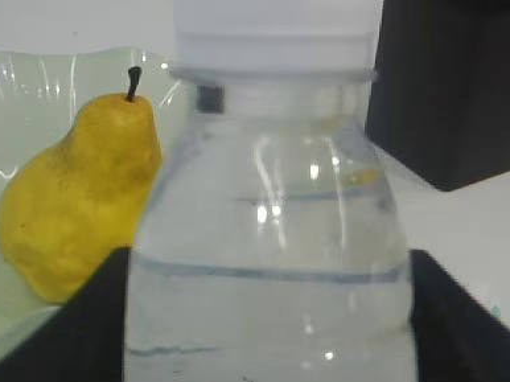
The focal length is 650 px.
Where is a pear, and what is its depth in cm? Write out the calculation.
Position in the image: (70, 206)
Opposite edges: (14, 267), (153, 128)
Size in pixels = sqrt((153 - 14)**2 + (267 - 128)**2) = 197 px
Real size ~ 7.9 cm
Distance from the camera = focal length * real size / size in pixels = 650 * 7.9 / 197 = 26.1 cm
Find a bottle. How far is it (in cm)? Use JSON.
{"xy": [271, 349], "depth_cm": 9.6}
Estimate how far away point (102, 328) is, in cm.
9.0
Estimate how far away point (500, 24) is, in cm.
32.0
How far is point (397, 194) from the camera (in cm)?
36.2
